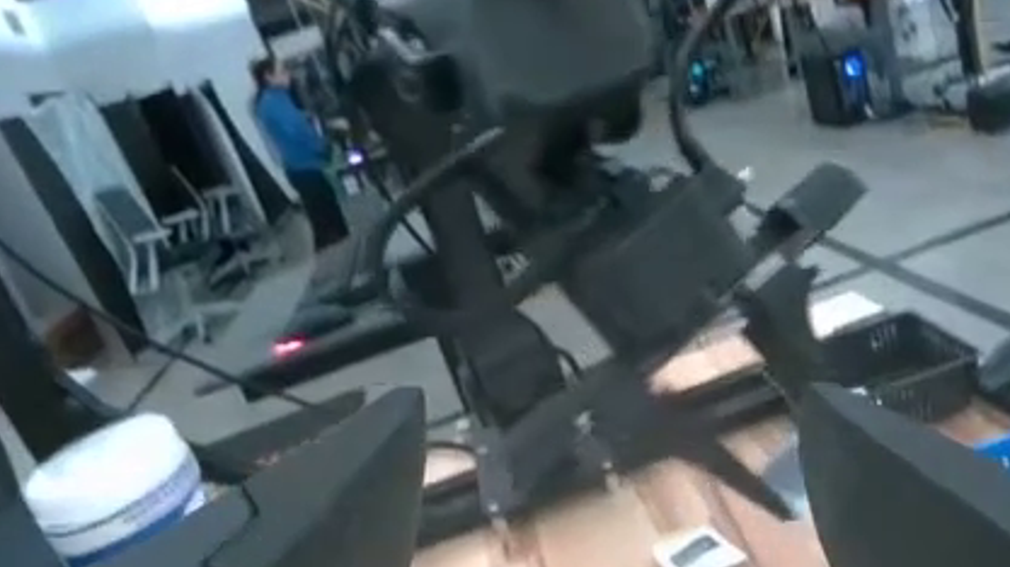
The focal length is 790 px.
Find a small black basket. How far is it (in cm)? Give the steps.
Location: (894, 354)
Opposite edges: (844, 332), (972, 396)
Size in the image = sqrt((972 - 844)**2 + (396 - 332)**2) = 143 px
Real size ~ 12.3 cm
Distance from the camera = focal length * real size / size in the image = 790 * 12.3 / 143 = 68.0 cm
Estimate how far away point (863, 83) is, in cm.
484.6
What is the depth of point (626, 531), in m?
0.632
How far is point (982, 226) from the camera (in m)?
3.007
